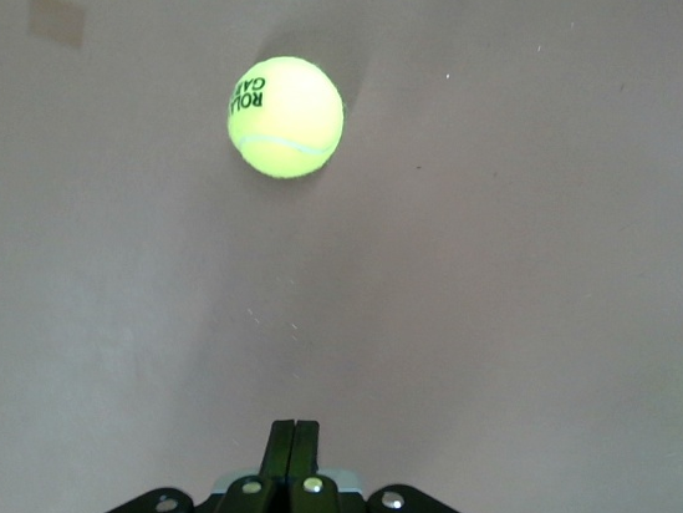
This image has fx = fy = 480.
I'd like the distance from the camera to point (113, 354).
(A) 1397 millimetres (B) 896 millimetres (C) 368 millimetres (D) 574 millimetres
(C)
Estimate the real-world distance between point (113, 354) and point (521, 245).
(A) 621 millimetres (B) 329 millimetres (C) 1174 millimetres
(B)
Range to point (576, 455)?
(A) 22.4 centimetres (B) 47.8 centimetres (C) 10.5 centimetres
(B)
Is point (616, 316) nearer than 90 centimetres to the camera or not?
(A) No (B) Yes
(B)
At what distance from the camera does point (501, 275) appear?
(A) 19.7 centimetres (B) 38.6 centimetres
(B)
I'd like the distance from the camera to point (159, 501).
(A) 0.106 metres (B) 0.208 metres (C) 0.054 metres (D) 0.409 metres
(A)
